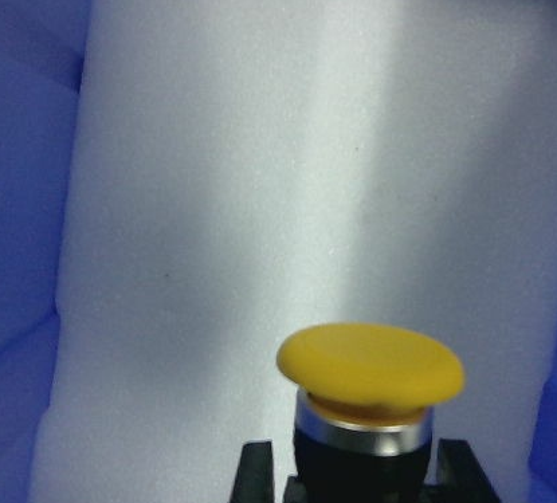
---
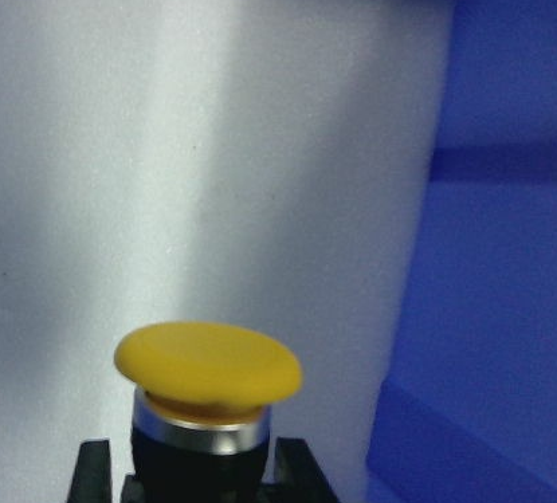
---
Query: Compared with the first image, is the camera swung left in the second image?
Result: No
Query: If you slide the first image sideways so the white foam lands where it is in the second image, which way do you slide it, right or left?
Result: Left
